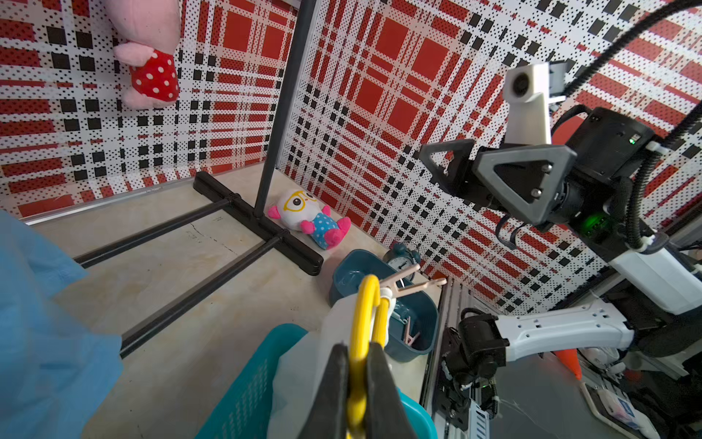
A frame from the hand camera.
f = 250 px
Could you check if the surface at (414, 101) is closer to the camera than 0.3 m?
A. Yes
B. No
B
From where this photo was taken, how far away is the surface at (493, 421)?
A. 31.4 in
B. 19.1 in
B
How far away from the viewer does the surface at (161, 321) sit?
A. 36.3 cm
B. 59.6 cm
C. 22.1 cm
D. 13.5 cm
A
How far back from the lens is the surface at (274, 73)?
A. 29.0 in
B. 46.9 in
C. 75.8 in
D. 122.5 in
A
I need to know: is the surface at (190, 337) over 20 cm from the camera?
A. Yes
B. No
A
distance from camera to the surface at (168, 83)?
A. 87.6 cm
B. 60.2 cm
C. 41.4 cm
C
